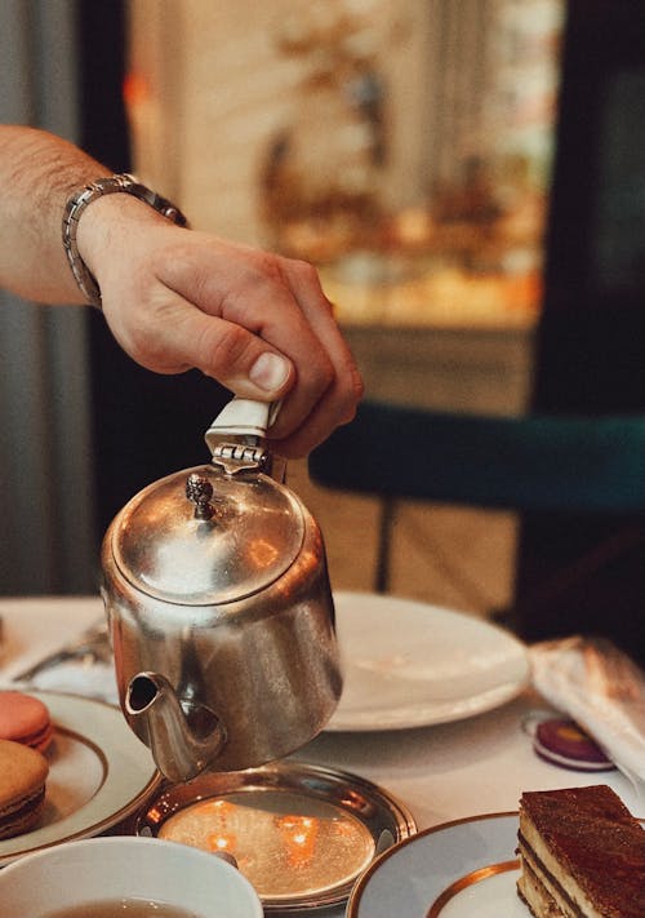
**Question:** From the camera's viewpoint, is the silver teapot closer in than the white plate at pixel <419, 664>? Return a boolean.
**Answer:** true

**Question:** From the camera's viewpoint, is the point at <348, 788> closer in than the teapot lid at pixel <207, 540>? Return a boolean.
**Answer:** false

**Question:** From the camera's viewpoint, is the point at <436, 620> closer in than the wristwatch? Return a boolean.
**Answer:** false

**Question:** From the camera's viewpoint, is the macaron at pixel <569, 746> closer in than the point at <201, 705>? Return a boolean.
**Answer:** false

**Question:** Between the white plate at pixel <419, 664> and the teapot lid at pixel <207, 540>, what's the distance? (in centimetres)
**Answer:** 30.5 centimetres

**Question:** How much is the distance from the macaron at pixel <569, 746> to the wristwatch at pixel <80, 207>? (in centimetres)
**Answer:** 37.0 centimetres

